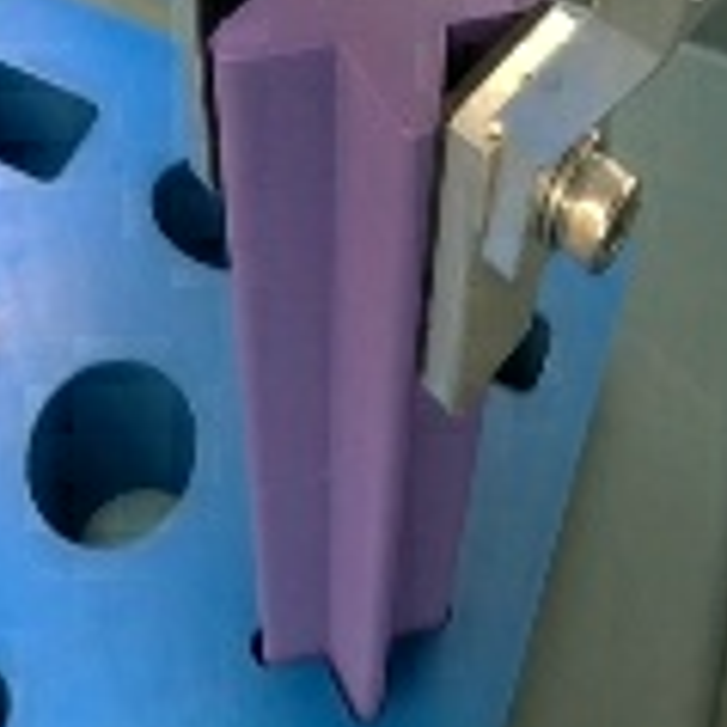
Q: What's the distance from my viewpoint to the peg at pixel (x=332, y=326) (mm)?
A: 148 millimetres
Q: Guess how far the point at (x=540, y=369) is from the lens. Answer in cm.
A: 27.3 centimetres
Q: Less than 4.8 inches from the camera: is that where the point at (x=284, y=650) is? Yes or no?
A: no
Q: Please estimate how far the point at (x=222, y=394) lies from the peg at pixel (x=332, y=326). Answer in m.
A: 0.108 metres
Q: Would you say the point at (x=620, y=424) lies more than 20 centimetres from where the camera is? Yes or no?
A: yes
